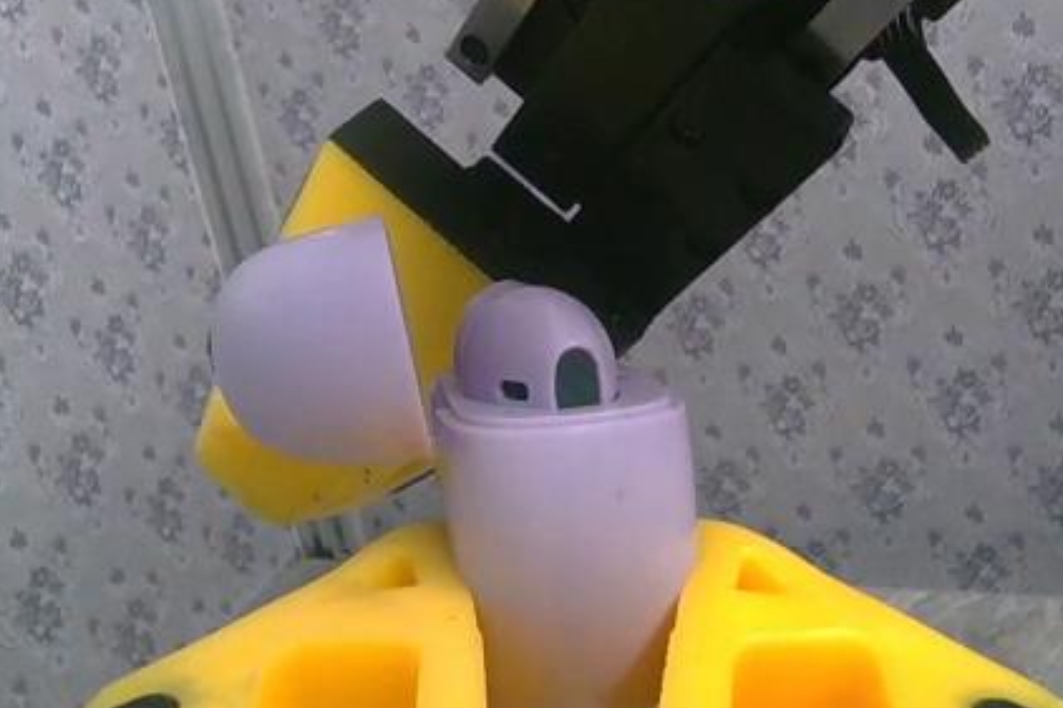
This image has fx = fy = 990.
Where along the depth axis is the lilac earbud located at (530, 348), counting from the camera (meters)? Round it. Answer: 0.08 meters.
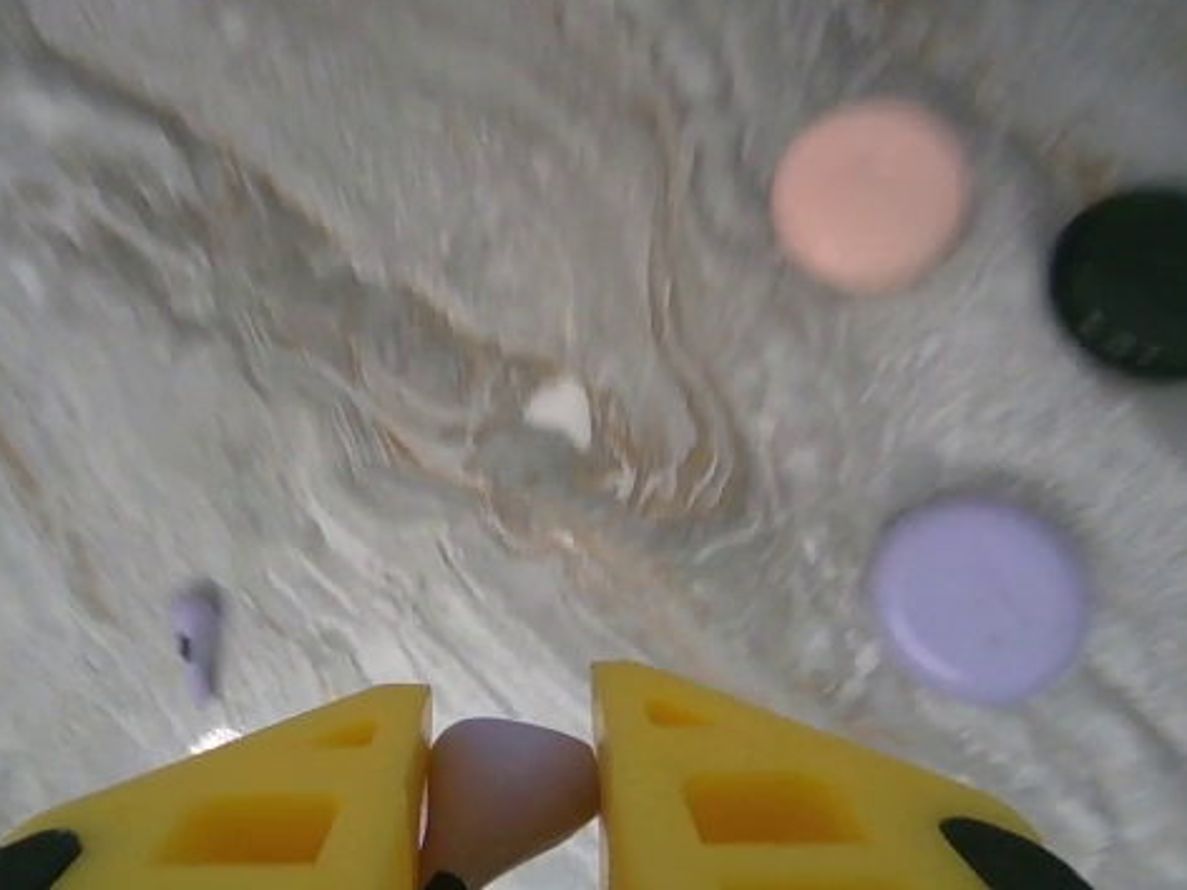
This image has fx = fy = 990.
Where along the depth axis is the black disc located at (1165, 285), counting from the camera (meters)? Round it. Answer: 0.23 meters.
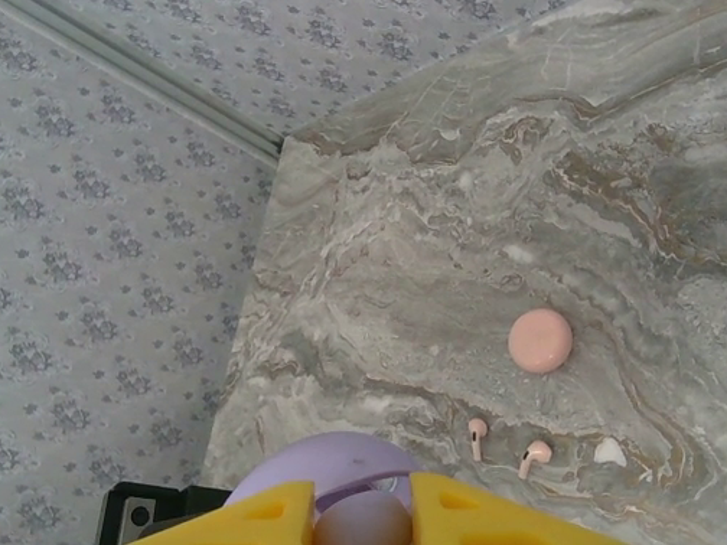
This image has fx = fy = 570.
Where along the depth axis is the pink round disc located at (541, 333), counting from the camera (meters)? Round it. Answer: 0.42 meters.
